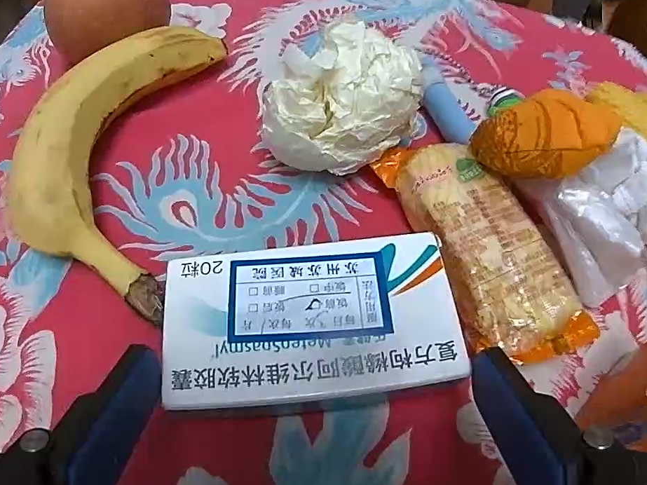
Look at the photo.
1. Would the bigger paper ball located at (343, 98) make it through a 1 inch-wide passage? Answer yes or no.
no
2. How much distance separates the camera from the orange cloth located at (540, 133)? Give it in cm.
The depth is 14.1 centimeters.
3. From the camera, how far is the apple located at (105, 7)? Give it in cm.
Close to 18.0 centimeters.
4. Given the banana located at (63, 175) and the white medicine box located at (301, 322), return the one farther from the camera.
That's the banana.
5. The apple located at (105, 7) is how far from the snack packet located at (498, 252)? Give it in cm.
21.5 centimeters
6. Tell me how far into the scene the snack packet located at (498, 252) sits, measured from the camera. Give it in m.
Maybe 0.143 meters.
